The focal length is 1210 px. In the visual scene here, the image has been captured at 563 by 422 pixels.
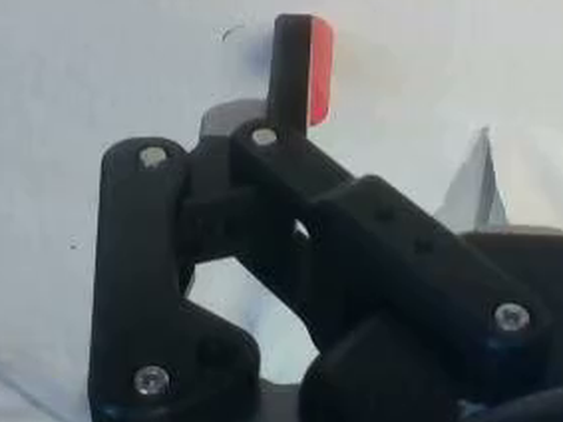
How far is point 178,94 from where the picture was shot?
2.271ft

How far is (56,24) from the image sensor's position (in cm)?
66.4

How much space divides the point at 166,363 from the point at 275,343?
2.317 feet

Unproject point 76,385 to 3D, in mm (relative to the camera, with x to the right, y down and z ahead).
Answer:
(-151, 129, 905)

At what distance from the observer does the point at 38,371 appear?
895 mm

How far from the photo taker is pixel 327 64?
2.084 feet

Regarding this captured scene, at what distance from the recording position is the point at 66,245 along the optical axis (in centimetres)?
79.4

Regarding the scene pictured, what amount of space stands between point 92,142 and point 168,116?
0.171 feet

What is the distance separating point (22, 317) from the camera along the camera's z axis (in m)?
0.852

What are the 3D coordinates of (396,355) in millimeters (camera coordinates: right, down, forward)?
(14, 17, 142)

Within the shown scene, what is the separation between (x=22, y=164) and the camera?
2.436 ft

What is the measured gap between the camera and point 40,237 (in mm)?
790

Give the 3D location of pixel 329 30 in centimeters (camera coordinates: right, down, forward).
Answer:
(2.6, -9.6, 64.8)

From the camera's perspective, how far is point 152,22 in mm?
656
